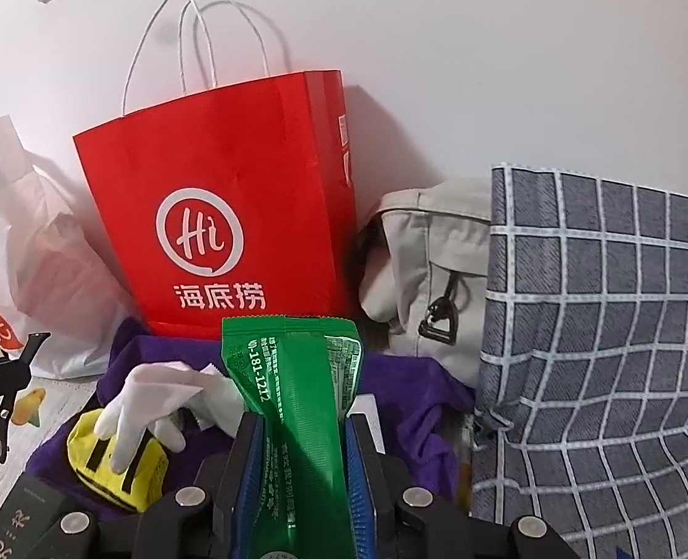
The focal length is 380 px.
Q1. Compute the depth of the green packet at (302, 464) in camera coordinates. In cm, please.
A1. 10.4 cm

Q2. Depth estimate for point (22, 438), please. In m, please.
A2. 0.297 m

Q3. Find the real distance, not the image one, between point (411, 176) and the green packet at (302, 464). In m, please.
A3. 0.335 m

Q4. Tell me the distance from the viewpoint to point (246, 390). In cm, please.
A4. 12.3 cm

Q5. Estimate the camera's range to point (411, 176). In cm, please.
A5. 38.5 cm

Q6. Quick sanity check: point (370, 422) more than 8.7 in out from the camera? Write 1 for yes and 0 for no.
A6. 1

